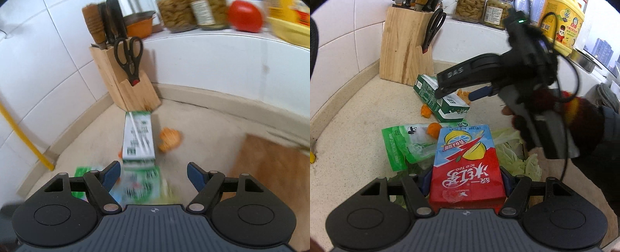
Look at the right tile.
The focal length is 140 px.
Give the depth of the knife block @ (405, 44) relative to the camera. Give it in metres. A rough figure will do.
0.27 metres

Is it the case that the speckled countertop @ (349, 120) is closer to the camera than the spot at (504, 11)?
yes

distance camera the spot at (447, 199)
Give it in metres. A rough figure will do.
0.10 metres

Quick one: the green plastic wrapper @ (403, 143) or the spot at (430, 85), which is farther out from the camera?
the spot at (430, 85)

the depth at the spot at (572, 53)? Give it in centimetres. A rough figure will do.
33 centimetres

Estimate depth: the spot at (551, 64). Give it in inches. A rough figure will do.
4 inches

